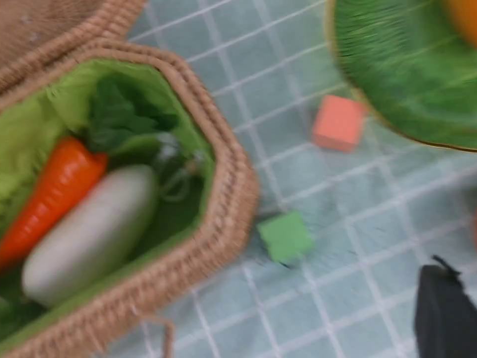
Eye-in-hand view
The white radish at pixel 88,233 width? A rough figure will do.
0.06 meters.

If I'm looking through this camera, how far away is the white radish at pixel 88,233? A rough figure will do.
0.35 meters.

